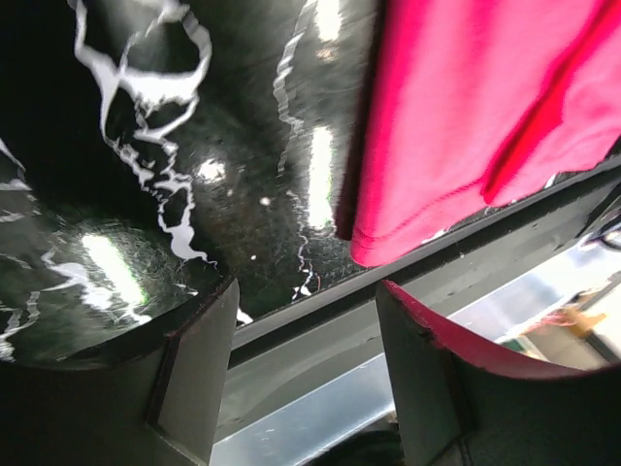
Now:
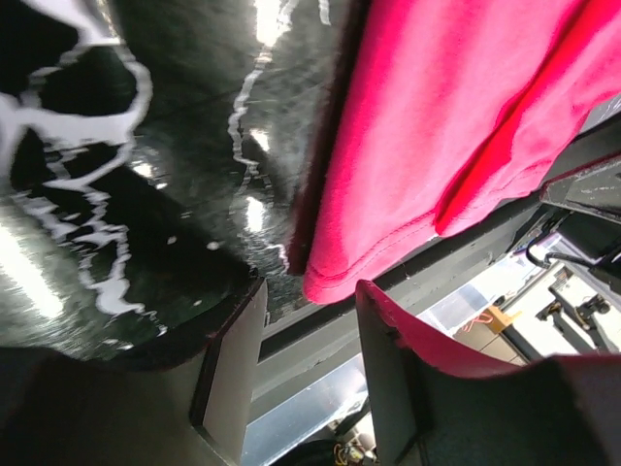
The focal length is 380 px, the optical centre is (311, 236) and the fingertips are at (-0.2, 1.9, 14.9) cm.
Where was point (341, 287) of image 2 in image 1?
[385, 249]
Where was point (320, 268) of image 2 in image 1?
[364, 229]
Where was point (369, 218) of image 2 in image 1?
[411, 183]
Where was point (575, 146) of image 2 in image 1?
out of view
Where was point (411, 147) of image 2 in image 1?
[451, 108]
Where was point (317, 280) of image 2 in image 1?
[362, 241]
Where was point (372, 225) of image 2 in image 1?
[416, 191]
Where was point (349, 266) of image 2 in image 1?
[393, 228]
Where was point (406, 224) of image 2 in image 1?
[452, 192]
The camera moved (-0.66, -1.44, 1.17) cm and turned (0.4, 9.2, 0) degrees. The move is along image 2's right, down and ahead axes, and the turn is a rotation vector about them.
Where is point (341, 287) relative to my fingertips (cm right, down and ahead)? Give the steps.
Same point in image 1: (385, 249)
Lens distortion: small
With the camera's turn undone = (385, 249) rotated by (-0.4, -9.2, 0) degrees = (323, 251)
Shift in y = 251 - 287 = -36 px
Pixels from centre = 251 - 236 = 15 px
Depth = (focal length * move down - pixels from centre * move ahead) / shift = (380 * (-1.44) - 15 * 1.17) / (-36) = (-547.2 - 17.55) / (-36) = -564.75 / (-36) = 15.7 cm
Right of the camera = (x - centre x) * depth / focal length = (341 - 311) * 15.7 / 380 = 1.2 cm
Down from the camera = (y - centre y) * depth / focal length = (287 - 236) * 15.7 / 380 = 2.1 cm
From the fingertips = (right, down, depth) - fingertips = (1.2, 2.1, 15.7) - (-0.2, 1.9, 14.9) = (1.4, 0.2, 0.8) cm
Would the fingertips close on that exact spot? yes
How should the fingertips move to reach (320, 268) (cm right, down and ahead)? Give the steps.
Same point in image 1: (364, 229)
Lens distortion: small
With the camera's turn undone = (364, 229) rotated by (-0.4, -9.2, 0) degrees = (303, 232)
Shift in y = 232 - 268 = -36 px
Pixels from centre = 232 - 236 = -4 px
Depth = (focal length * move down - pixels from centre * move ahead) / shift = (380 * (-1.44) - (-4) * 1.17) / (-36) = (-547.2 - (-4.68)) / (-36) = -542.52 / (-36) = 15.1 cm
Right of the camera = (x - centre x) * depth / focal length = (320 - 311) * 15.1 / 380 = 0.4 cm
Down from the camera = (y - centre y) * depth / focal length = (268 - 236) * 15.1 / 380 = 1.3 cm
From the fingertips = (right, down, depth) - fingertips = (0.4, 1.3, 15.1) - (-0.2, 1.9, 14.9) = (0.6, -0.6, 0.2) cm
Would the fingertips close on that exact spot? maybe
